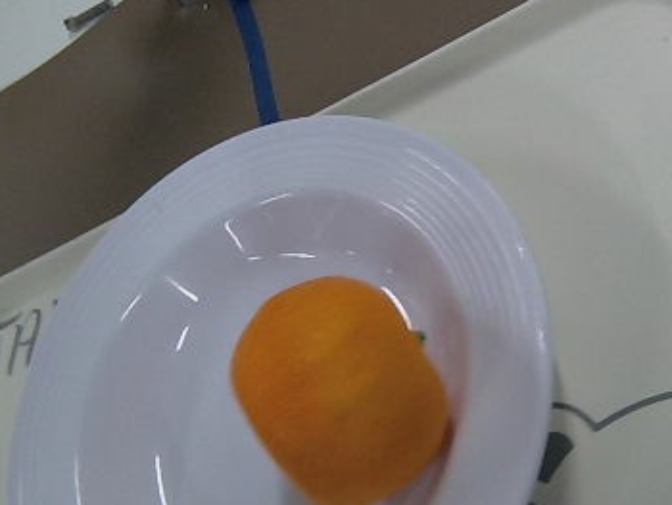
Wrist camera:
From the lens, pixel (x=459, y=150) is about 345 mm away.
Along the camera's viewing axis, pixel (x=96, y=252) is 357 mm out.
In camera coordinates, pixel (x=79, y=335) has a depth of 346 mm.
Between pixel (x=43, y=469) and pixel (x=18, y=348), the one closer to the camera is pixel (x=43, y=469).
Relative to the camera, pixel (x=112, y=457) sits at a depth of 326 mm.
